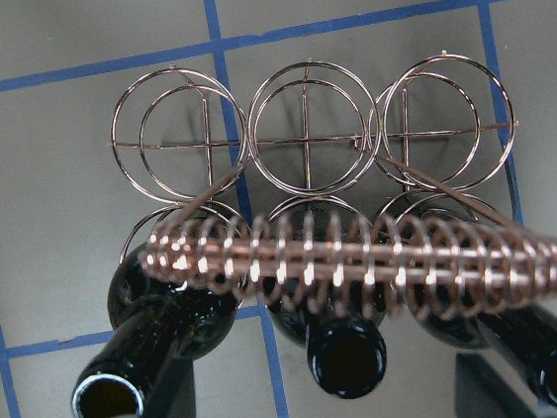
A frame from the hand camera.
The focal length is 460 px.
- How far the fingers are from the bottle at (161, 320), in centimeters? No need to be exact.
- 8 centimeters.
